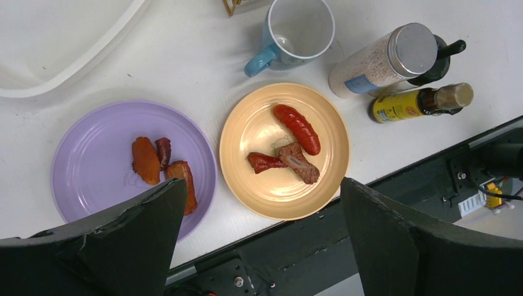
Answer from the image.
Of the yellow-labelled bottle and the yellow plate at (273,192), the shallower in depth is the yellow-labelled bottle.
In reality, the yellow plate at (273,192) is 7.7 inches wide.
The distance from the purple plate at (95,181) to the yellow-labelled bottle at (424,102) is 17.3 inches.
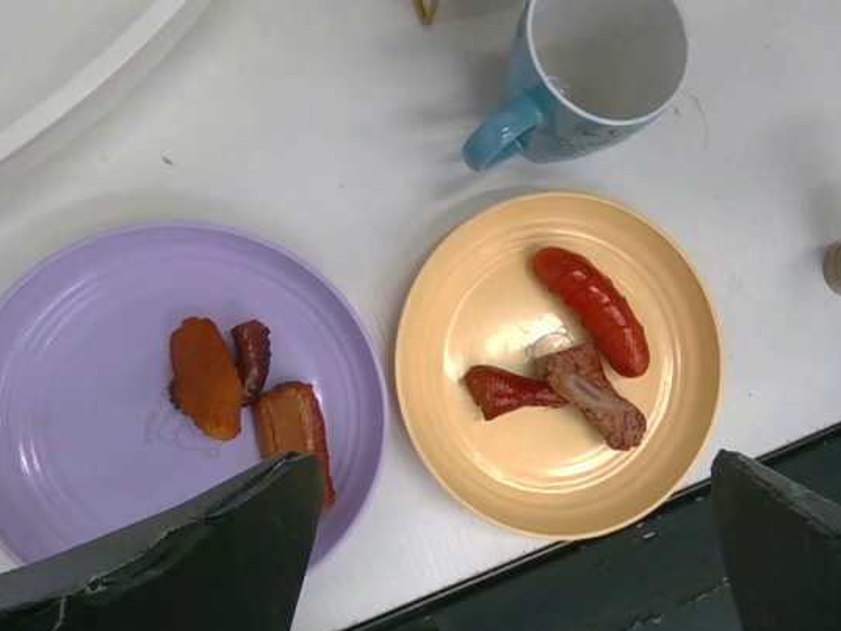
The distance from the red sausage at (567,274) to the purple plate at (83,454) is 10.7 inches.
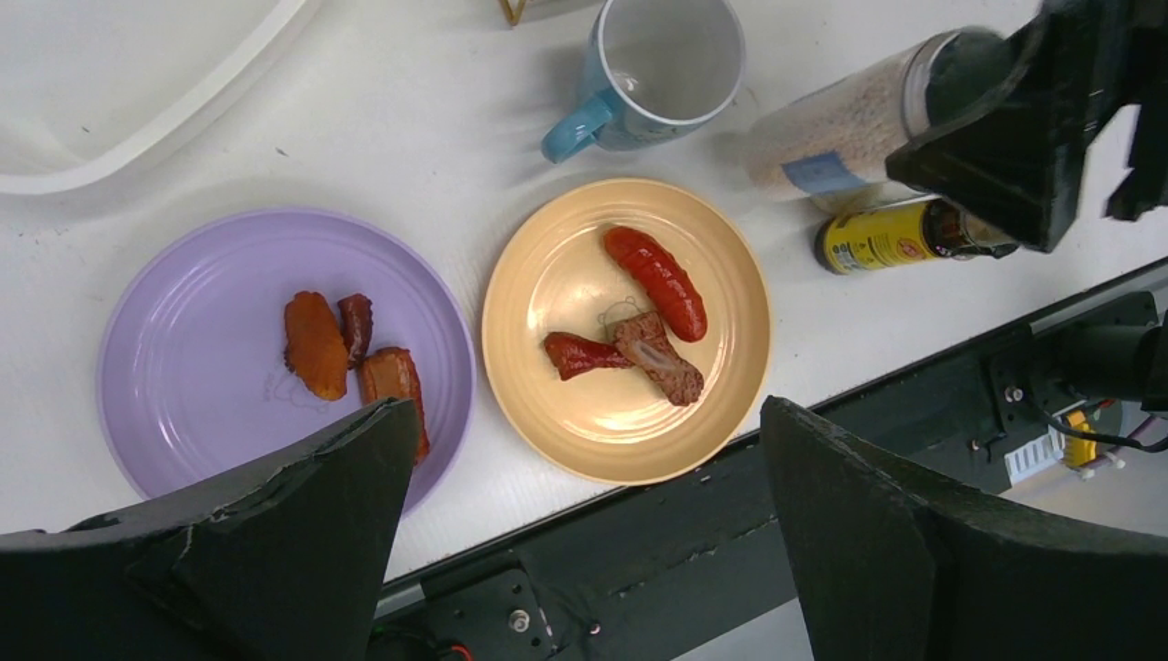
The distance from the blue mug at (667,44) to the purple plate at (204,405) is 13.6 inches.
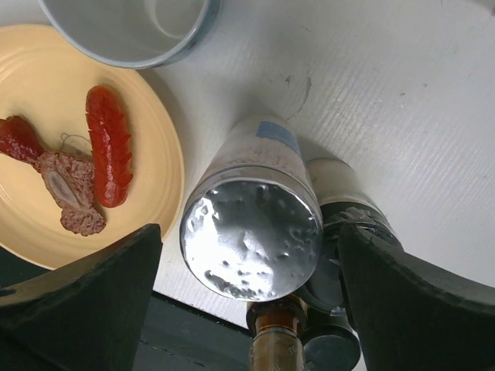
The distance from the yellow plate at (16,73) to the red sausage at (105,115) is 3.2 inches.
